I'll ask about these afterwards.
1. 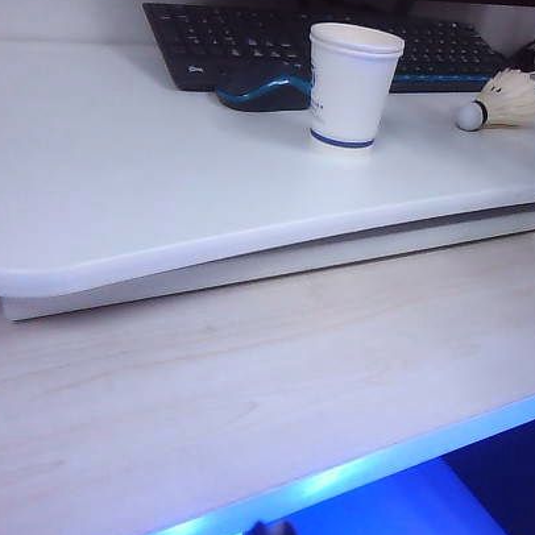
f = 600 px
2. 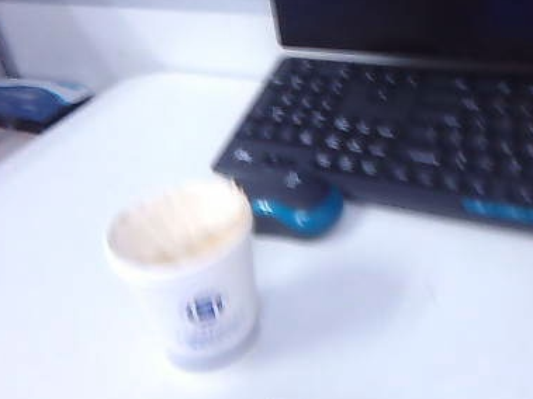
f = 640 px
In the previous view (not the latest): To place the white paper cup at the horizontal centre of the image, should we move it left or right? left
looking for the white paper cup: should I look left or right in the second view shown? left
